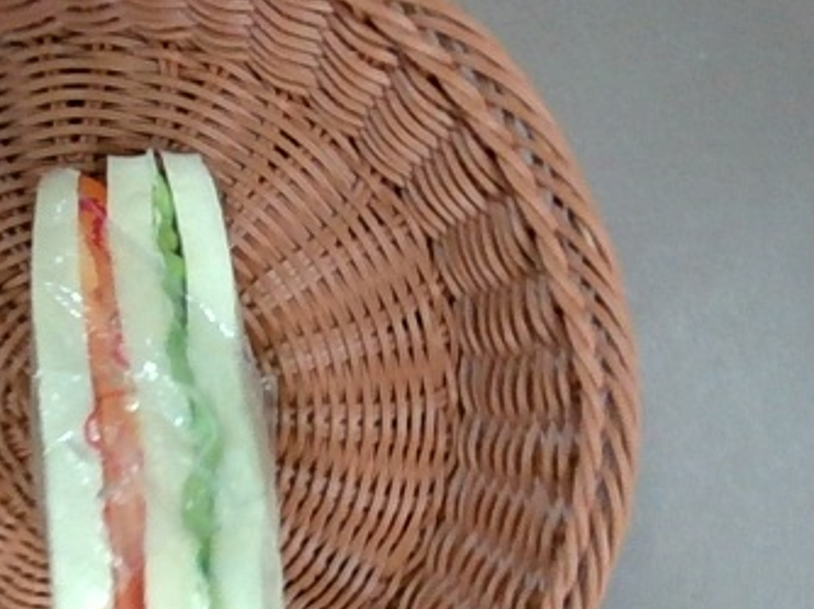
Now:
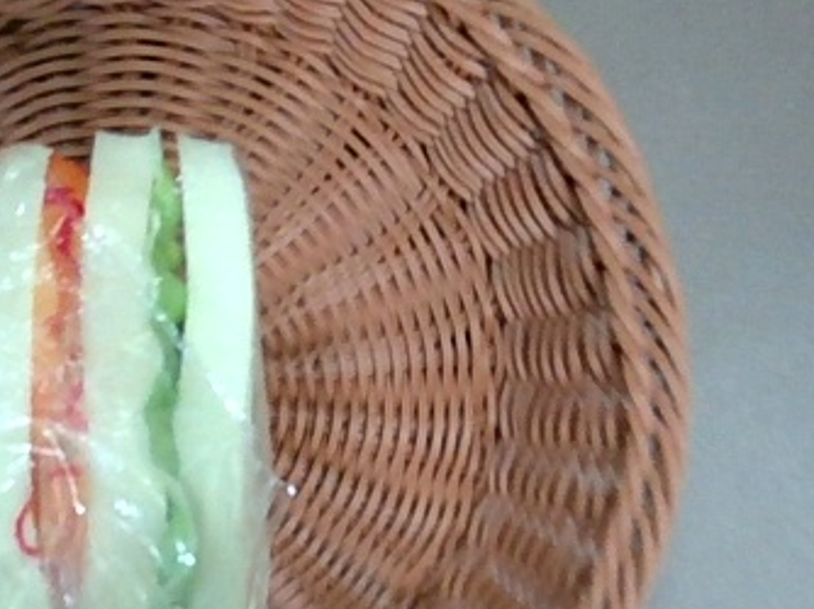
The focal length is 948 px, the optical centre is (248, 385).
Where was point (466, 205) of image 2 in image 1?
[400, 190]
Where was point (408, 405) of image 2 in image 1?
[369, 391]
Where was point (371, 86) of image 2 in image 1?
[292, 86]
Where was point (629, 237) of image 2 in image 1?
[556, 201]
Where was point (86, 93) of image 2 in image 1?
[17, 128]
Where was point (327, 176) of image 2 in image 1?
[261, 179]
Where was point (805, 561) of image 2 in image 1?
[776, 494]
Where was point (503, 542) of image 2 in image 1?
[479, 512]
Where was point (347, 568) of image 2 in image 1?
[332, 557]
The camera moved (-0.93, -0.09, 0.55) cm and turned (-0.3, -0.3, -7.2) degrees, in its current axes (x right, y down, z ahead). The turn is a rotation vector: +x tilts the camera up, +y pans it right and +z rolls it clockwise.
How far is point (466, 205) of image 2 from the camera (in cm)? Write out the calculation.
In image 1: (400, 190)
Lens distortion: small
Corrected for the turn = (400, 190) rotated by (0.3, 0.3, 7.2) degrees = (429, 206)
Disparity in x = 429 - 466 = -37 px
Pixels from centre = 429 - 248 = 181 px
Depth = (focal length × move right - pixels from centre × move ahead) / disparity = (948 × (-0.93) - 181 × 0.55) / (-37) = (-881.64 - 99.55) / (-37) = -981.19 / (-37) = 26.5 cm
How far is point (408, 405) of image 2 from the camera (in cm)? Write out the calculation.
In image 1: (369, 391)
Lens distortion: small
Corrected for the turn = (369, 391) rotated by (0.3, 0.3, 7.2) degrees = (373, 401)
Disparity in x = 373 - 408 = -35 px
Pixels from centre = 373 - 248 = 125 px
Depth = (focal length × move right - pixels from centre × move ahead) / disparity = (948 × (-0.93) - 125 × 0.55) / (-35) = (-881.64 - 68.75) / (-35) = -950.39 / (-35) = 27.2 cm
